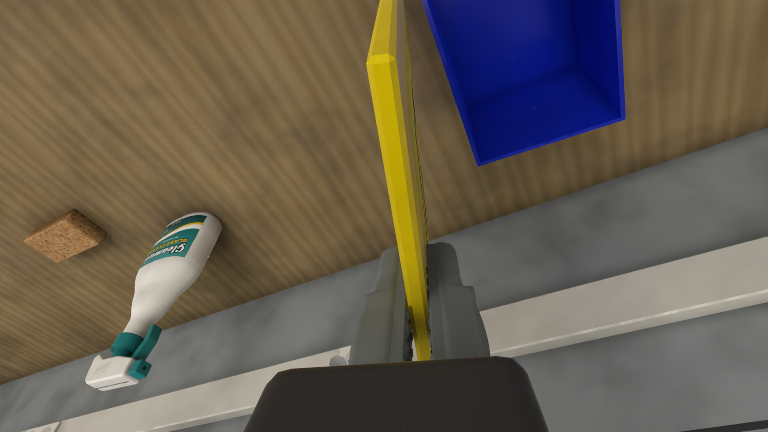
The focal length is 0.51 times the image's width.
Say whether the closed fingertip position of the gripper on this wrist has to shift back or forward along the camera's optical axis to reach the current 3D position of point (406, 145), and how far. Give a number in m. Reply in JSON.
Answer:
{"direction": "back", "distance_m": 0.076}

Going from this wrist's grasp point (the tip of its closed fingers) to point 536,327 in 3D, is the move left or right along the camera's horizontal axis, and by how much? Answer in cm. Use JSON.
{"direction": "right", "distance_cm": 15.9}

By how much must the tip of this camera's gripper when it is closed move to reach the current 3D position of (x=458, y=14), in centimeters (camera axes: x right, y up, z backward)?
(6.6, 23.6, -26.9)

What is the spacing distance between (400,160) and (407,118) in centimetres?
2.6

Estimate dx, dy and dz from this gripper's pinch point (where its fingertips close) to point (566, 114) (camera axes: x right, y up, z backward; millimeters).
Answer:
(171, 123, -245)

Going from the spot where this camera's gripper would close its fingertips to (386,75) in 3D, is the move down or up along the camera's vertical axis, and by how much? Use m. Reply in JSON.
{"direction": "up", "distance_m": 0.048}

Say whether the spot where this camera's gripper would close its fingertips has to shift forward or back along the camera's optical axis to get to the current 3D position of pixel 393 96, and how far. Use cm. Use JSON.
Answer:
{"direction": "back", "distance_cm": 8.4}

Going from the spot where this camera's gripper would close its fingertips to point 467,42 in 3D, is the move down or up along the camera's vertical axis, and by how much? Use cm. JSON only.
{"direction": "up", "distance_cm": 21.4}

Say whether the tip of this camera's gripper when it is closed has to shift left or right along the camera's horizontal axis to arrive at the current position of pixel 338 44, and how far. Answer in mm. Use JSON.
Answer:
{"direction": "left", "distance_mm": 67}

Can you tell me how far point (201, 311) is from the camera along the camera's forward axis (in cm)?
82.8

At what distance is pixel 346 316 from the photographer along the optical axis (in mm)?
644

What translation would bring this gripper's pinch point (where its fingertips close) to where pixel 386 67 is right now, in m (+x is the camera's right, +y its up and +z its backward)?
(-0.014, 0.049, 0.087)

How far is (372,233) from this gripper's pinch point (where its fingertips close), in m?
0.499

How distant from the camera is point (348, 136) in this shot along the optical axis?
1.790ft

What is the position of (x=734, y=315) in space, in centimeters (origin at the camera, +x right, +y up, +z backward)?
(34.1, -9.7, -39.4)

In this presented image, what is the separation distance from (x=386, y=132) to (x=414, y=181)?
0.031 meters

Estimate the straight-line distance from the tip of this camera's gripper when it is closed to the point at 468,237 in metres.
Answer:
0.484

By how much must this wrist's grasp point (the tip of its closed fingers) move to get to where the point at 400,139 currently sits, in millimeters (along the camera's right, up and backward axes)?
(-11, 36, 78)

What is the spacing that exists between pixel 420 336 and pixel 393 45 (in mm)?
88

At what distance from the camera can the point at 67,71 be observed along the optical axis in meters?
0.498
